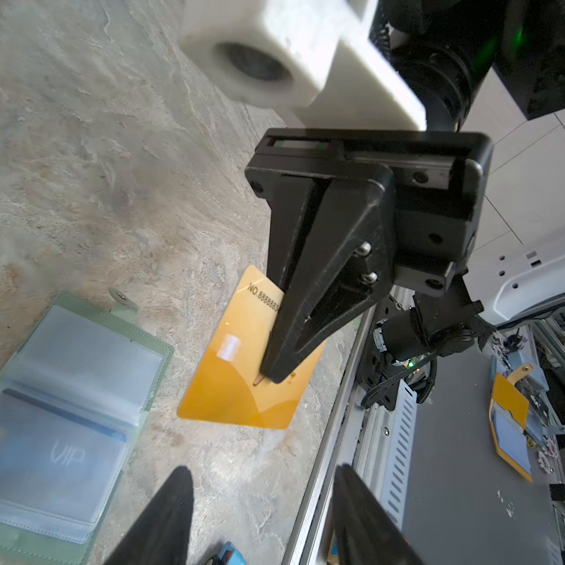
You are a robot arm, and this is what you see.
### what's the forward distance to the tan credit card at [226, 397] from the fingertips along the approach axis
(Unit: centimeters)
Around 3.2 centimeters forward.

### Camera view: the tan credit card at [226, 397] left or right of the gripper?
Going by the photo, left.

